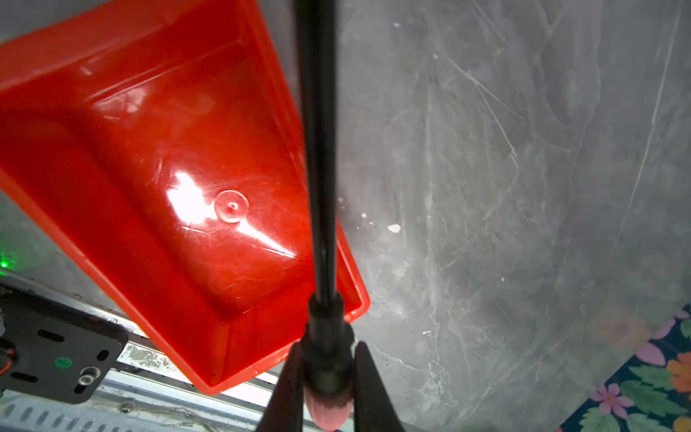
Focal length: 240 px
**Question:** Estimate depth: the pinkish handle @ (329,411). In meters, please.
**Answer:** About 0.080 meters.

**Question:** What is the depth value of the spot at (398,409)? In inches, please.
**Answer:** 13.3 inches.

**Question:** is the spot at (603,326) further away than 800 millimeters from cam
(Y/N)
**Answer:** N

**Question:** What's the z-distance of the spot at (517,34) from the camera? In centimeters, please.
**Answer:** Close to 20.6 centimeters.

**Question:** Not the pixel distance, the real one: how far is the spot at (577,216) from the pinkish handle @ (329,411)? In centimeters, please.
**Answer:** It comes to 38.3 centimeters.

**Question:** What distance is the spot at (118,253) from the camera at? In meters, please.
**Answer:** The camera is 0.139 meters from the spot at (118,253).

